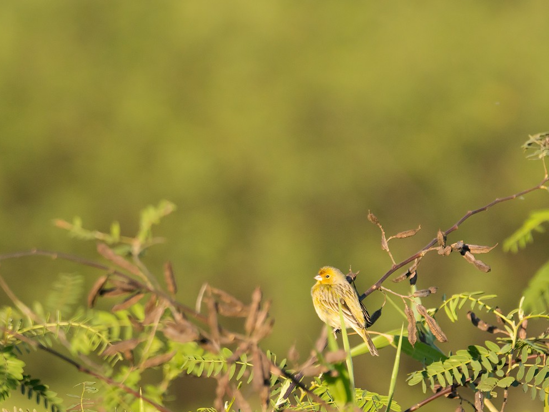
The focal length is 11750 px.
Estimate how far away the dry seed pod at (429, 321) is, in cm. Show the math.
Endpoints: (418, 304), (444, 342)
True size: about 4.3 cm
Apparent size = sqrt((444 - 418)^2 + (342 - 304)^2) = 46 px
Distance from the camera = focal length * true size / apparent size = 11750 * 4.3 / 46 = 1098.4 cm
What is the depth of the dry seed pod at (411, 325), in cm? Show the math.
Endpoints: (407, 305), (412, 345)
True size: about 3.8 cm
Apparent size = sqrt((412 - 407)^2 + (345 - 305)^2) = 40 px
Distance from the camera = focal length * true size / apparent size = 11750 * 3.8 / 40 = 1116.2 cm
